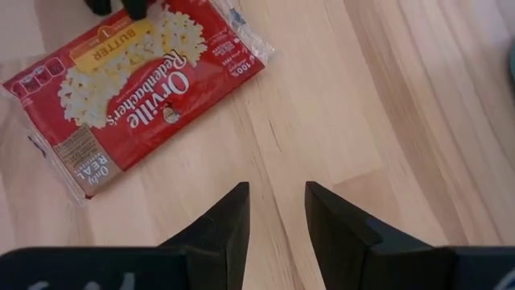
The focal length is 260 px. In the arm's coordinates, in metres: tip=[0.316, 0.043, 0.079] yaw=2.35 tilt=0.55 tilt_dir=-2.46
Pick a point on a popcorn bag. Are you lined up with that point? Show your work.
Popcorn bag: pixel (113, 93)
Where the gripper would land: (263, 193)
Error right in the picture ~ -0.111 m
Error up in the picture ~ 0.070 m
Picture right, in the arm's axes = (cos(yaw), sin(yaw)) = (cos(2.35), sin(2.35)) = (-0.703, 0.711)
Picture up, in the arm's axes = (-sin(yaw), cos(yaw)) = (-0.711, -0.703)
Move = error right * picture right + error up * picture up = -0.111 * (-0.703, 0.711) + 0.070 * (-0.711, -0.703) = (0.028, -0.128) m
Target = tip + move = (0.316, 0.043) + (0.028, -0.128) = (0.344, -0.085) m
Distance to move = sqrt(0.028**2 + (-0.128)**2) = 0.131 m
Lined up (within 0.02 m)? 0.131 >= 0.02, so no
